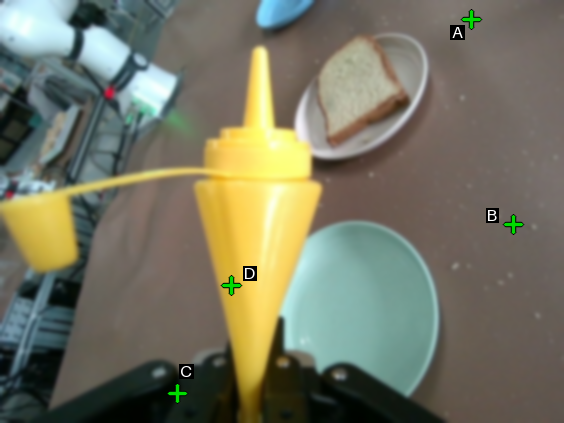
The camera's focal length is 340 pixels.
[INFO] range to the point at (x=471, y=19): 42cm.
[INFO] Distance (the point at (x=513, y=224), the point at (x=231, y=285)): 29cm.
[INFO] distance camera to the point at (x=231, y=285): 11cm.
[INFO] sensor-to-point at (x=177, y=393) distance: 11cm.
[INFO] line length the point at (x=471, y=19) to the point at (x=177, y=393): 51cm.
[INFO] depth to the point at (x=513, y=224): 30cm.
